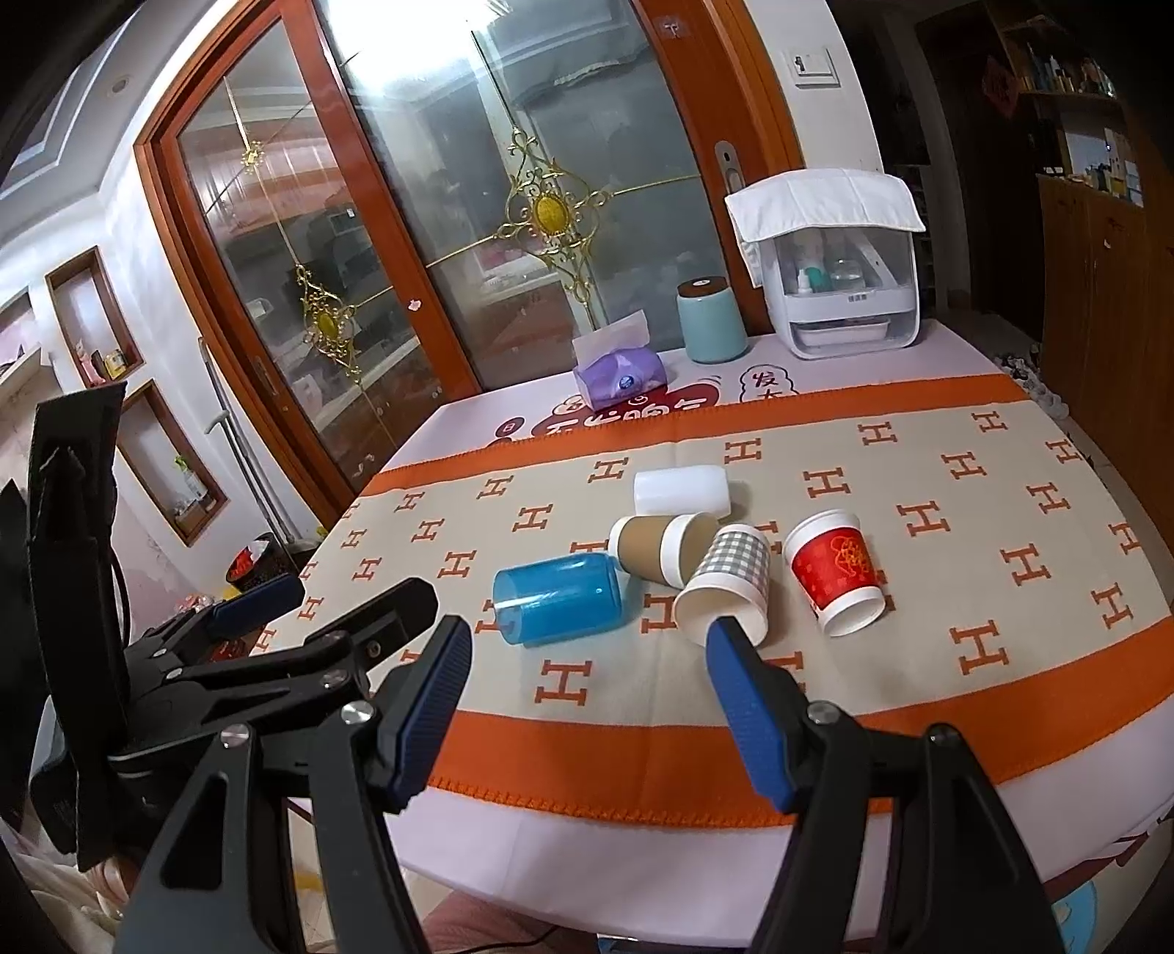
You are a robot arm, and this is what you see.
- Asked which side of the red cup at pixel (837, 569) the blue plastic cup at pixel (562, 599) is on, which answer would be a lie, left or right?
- right
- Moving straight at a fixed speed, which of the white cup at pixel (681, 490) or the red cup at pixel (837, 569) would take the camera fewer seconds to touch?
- the red cup
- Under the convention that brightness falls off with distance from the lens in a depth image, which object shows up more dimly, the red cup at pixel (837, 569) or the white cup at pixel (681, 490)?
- the white cup
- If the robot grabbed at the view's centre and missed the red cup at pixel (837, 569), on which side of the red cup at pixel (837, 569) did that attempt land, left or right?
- left
